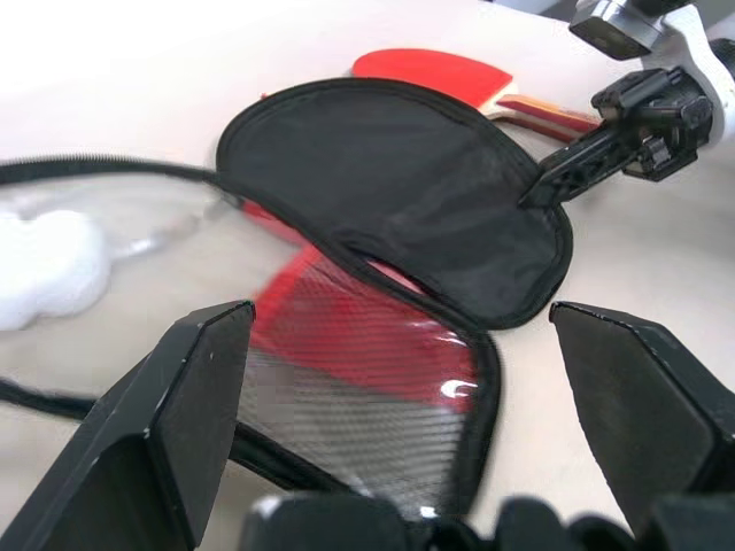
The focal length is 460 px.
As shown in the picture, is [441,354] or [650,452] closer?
[650,452]

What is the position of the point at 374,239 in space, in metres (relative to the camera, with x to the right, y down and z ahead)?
(0.004, -0.021, 0.256)

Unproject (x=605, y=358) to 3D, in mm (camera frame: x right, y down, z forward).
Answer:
(44, 15, 83)

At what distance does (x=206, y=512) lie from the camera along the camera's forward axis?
0.074 metres

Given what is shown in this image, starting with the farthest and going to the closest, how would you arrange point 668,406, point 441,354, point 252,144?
point 252,144 → point 441,354 → point 668,406

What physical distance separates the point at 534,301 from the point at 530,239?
4.9cm

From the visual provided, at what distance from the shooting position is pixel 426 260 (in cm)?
25.4

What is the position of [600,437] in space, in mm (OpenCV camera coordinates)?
(44, 30, 84)

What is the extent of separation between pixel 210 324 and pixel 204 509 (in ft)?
0.099

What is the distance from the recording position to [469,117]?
1.154 ft

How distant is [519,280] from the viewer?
255mm

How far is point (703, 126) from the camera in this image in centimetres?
24.2

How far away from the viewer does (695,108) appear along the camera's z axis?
0.237m

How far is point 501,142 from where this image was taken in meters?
0.331

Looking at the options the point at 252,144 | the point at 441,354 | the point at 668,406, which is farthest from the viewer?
the point at 252,144

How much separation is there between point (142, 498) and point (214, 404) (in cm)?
1.9

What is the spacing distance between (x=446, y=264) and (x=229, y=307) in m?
0.180

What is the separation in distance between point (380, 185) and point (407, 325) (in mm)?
113

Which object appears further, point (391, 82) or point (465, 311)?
point (391, 82)

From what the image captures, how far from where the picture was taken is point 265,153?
0.301 m

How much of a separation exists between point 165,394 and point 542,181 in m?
0.272

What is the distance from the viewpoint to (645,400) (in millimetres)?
71

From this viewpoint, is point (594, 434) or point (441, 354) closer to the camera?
point (594, 434)
